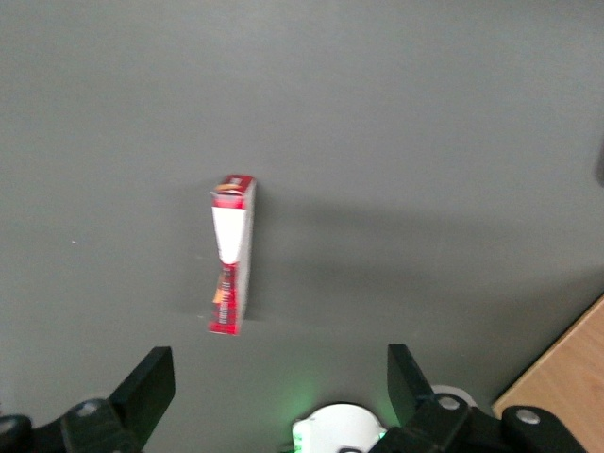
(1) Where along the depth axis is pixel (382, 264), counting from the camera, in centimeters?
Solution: 59.1 cm.
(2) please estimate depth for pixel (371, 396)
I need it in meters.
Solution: 0.682 m.
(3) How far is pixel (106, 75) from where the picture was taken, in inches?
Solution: 20.0 in.
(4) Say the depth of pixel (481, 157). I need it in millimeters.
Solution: 527 mm.
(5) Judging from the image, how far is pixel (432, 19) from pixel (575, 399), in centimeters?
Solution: 57.9 cm.
